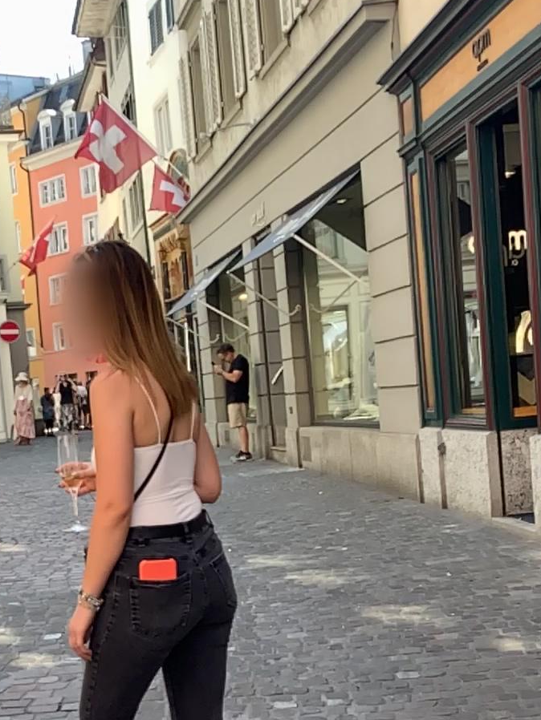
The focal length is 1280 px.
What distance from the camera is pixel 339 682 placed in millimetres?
4818

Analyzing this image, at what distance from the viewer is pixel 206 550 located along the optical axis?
112 inches

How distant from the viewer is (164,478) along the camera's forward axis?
2.75 m

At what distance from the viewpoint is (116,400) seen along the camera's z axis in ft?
9.25

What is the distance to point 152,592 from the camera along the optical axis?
273 cm

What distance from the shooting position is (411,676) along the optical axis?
190 inches
